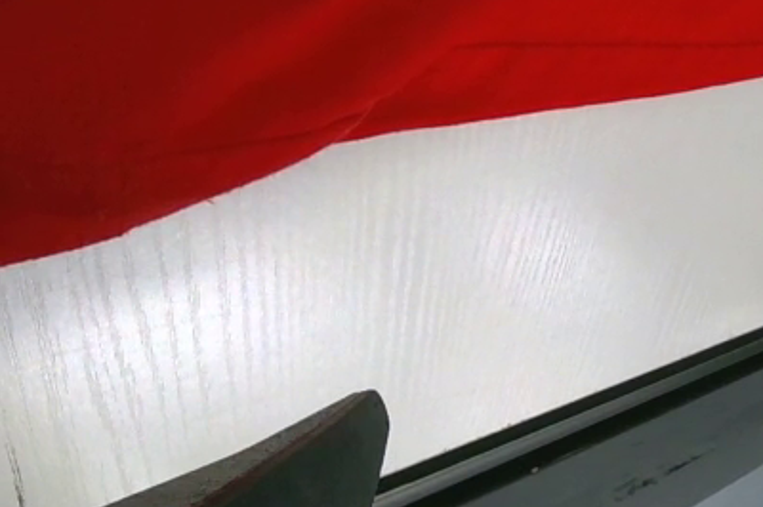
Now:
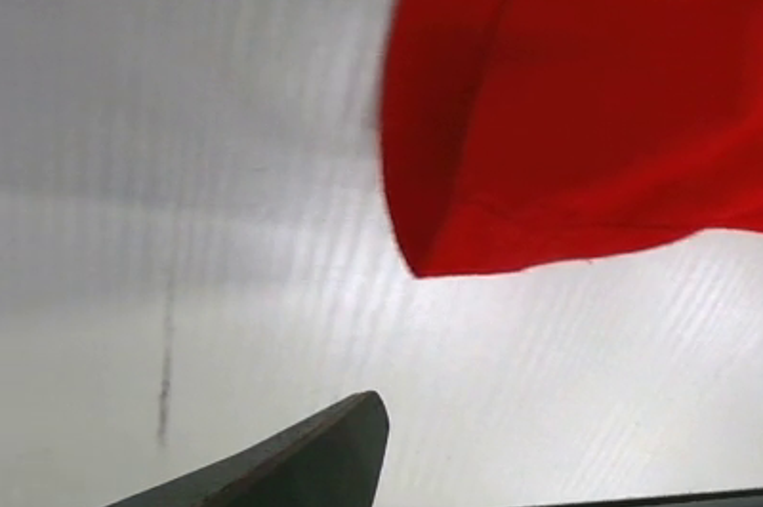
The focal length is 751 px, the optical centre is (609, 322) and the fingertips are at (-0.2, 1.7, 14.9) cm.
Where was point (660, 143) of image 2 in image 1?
[232, 44]
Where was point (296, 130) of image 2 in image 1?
out of view
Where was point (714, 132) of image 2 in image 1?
[295, 18]
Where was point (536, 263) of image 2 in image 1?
[141, 220]
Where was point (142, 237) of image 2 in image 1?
out of view
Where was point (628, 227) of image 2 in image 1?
[231, 149]
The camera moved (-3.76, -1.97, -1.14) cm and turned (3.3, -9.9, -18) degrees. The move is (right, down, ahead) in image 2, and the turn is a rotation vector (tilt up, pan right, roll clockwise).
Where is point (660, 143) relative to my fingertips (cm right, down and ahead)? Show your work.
Same point in image 1: (232, 44)
Lens distortion: small
Without the rotation = (232, 44) rotated by (-3.3, 9.9, 18) degrees = (474, 31)
Disparity in x = 474 - 660 = -186 px
Pixels from centre = 474 - 609 = -135 px
Depth = (focal length * move right - pixels from centre * move ahead) / disparity = (751 * (-3.76) - (-135) * (-1.14)) / (-186) = (-2823.76 - 153.9) / (-186) = -2977.66 / (-186) = 16.0 cm
Right of the camera = (x - centre x) * depth / focal length = (660 - 609) * 16.0 / 751 = 1.1 cm
Down from the camera = (y - centre y) * depth / focal length = (143 - 322) * 16.0 / 751 = -3.8 cm
Offset = (right, down, depth) - fingertips = (1.1, -3.8, 16.0) - (-0.2, 1.7, 14.9) = (1.3, -5.5, 1.1) cm
Would the fingertips close on that exact spot? no
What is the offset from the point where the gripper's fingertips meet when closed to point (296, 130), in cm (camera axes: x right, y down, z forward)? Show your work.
Same point in image 1: out of view, so can't triangulate
Depth by eye ≈ 14.4 cm
Right of the camera = (x - centre x) * depth / focal length = (296 - 609) * 14.4 / 751 = -6.0 cm
Down from the camera = (y - centre y) * depth / focal length = (130 - 322) * 14.4 / 751 = -3.7 cm
Offset = (right, down, depth) - fingertips = (-6.0, -3.7, 14.4) - (-0.2, 1.7, 14.9) = (-5.8, -5.4, -0.5) cm
Would the fingertips close on that exact spot? no
